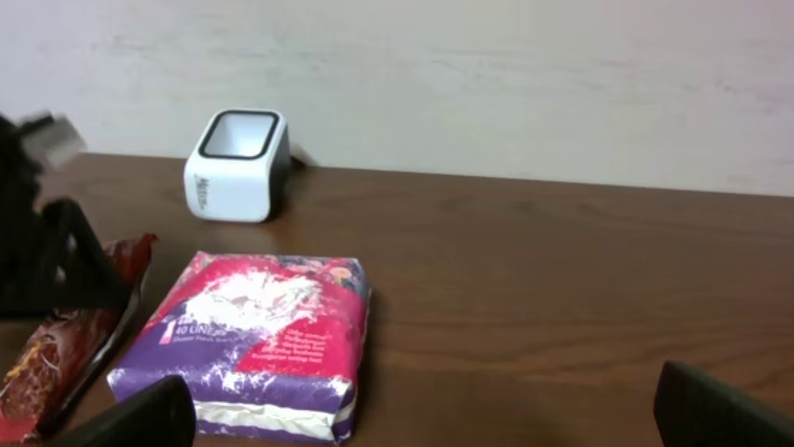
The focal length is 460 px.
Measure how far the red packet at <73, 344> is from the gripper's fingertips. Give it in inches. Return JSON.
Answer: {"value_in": 11.0}
